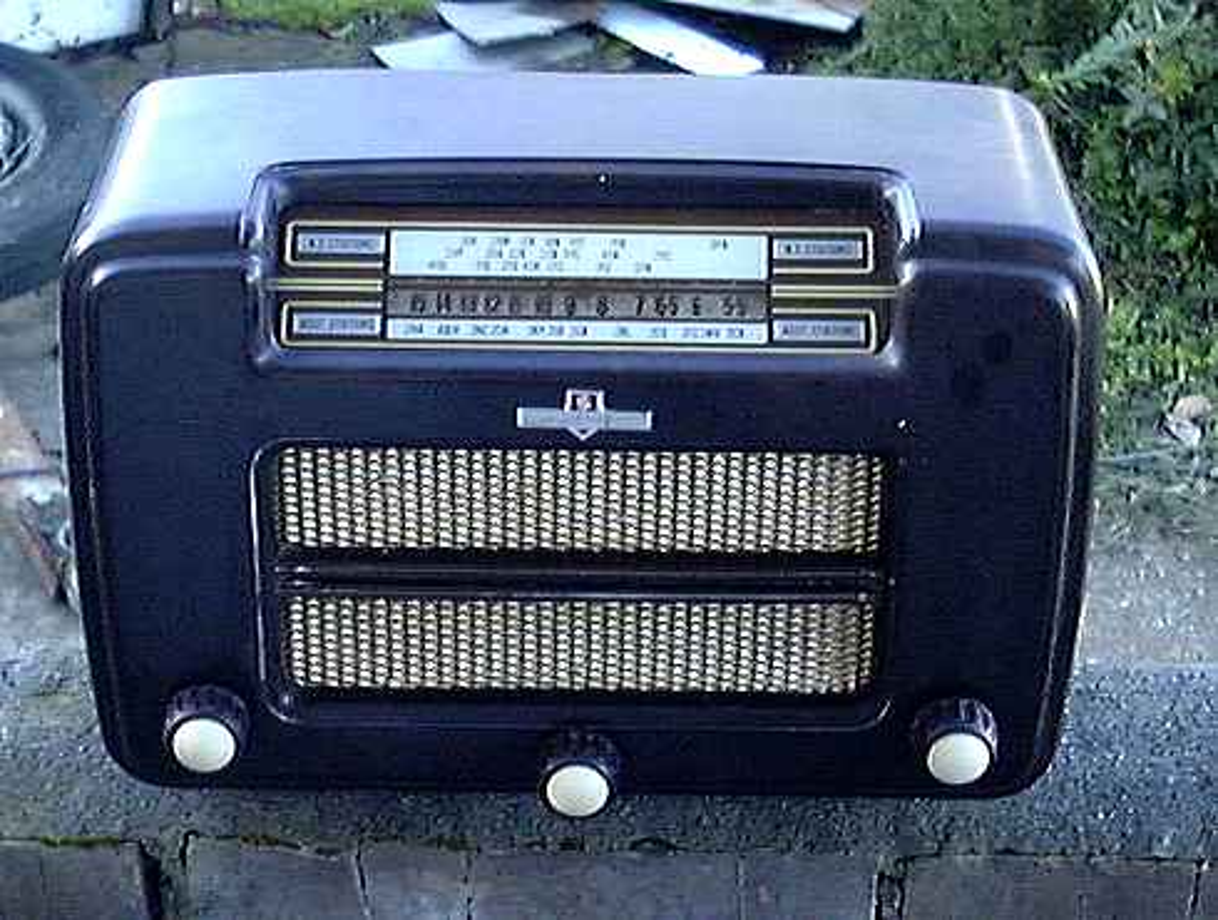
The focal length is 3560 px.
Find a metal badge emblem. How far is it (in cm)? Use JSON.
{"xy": [582, 416], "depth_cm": 116.6}
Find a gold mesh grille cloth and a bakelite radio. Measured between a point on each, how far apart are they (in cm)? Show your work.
Gold mesh grille cloth: at (580, 501), depth ≈ 119.9 cm
Bakelite radio: at (577, 431), depth ≈ 116.8 cm
Difference across the image ≈ 2.3 cm
Depth difference = 119.9 − 116.8 = 3.1 cm
Straight-line distance = √(difference across the image² + depth difference²) = √(2.3² + 3.1²) = 3.9 cm
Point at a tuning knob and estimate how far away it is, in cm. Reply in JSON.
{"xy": [580, 774], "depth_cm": 123.2}
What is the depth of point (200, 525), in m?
1.197
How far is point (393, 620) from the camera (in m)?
1.233
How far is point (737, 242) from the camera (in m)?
1.162
